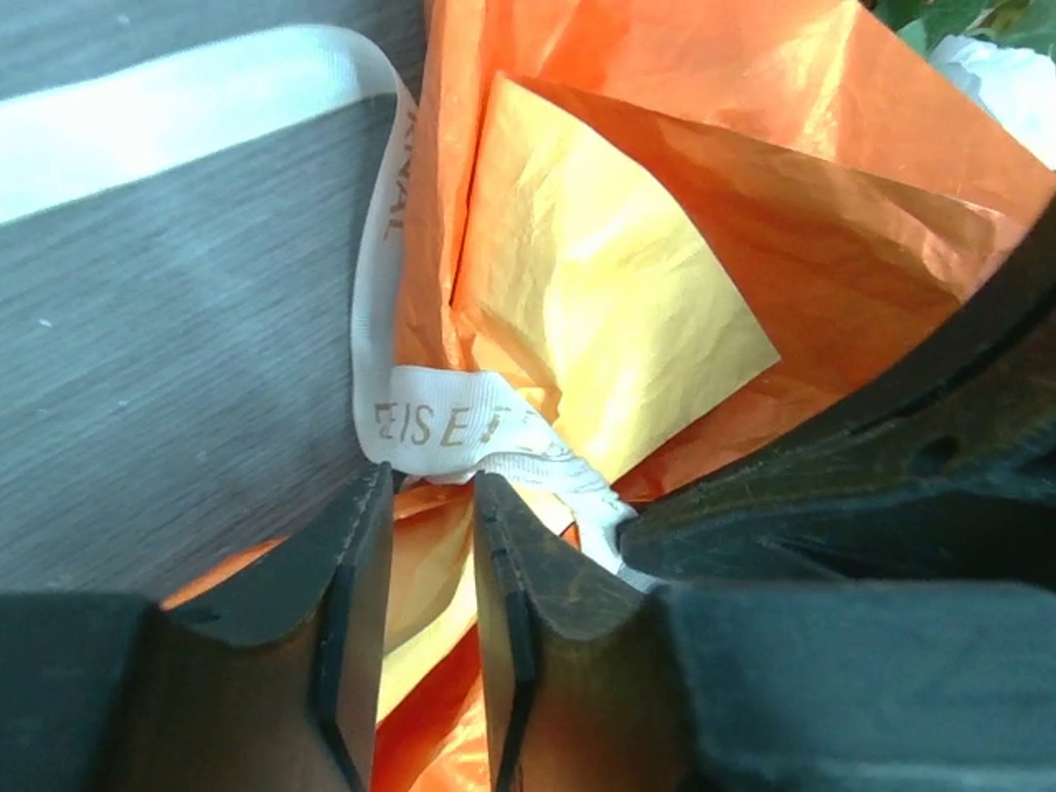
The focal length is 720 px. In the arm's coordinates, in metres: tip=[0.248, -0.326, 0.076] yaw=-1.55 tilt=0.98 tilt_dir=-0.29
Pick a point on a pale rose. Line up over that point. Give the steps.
Pale rose: at (1004, 75)
Spot straight below the gripper: (393, 479)
Offset right in the picture ≈ 0.163 m
Offset up in the picture ≈ 0.110 m
Picture right, in the arm's axes = (cos(yaw), sin(yaw)) = (cos(-1.55), sin(-1.55)) = (0.021, -1.000)
Picture up, in the arm's axes = (-sin(yaw), cos(yaw)) = (1.000, 0.021)
Move = offset right × picture right + offset up × picture up = 0.163 × (0.021, -1.000) + 0.110 × (1.000, 0.021) = (0.113, -0.161) m
New position = tip + move = (0.248, -0.326) + (0.113, -0.161) = (0.361, -0.487) m
Length of the move = √(0.113² + (-0.161)²) = 0.197 m
Already lined up (within 0.02 m)? 0.197 ≥ 0.02, so no
